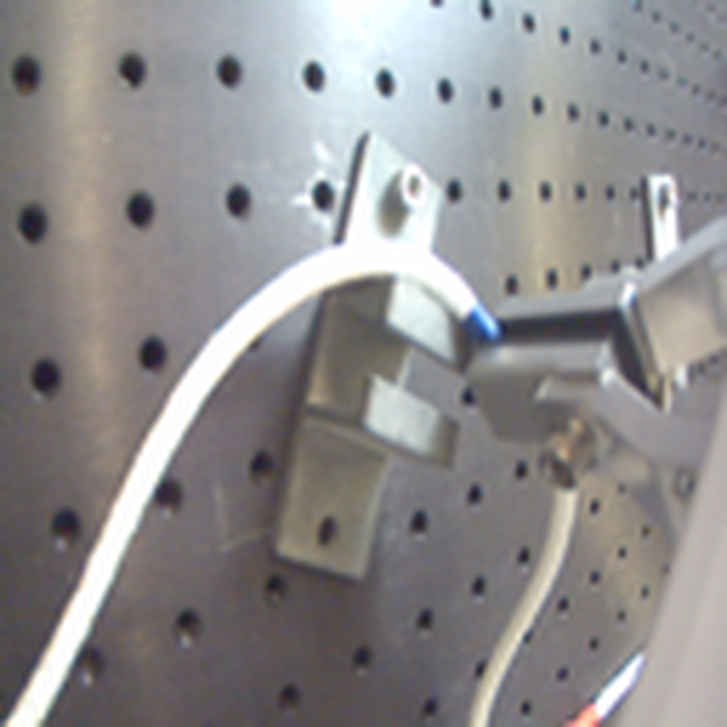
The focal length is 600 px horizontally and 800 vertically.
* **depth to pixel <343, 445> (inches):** 6.1
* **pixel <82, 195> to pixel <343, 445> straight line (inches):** 3.2
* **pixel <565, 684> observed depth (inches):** 9.1
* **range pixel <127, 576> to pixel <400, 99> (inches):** 4.8
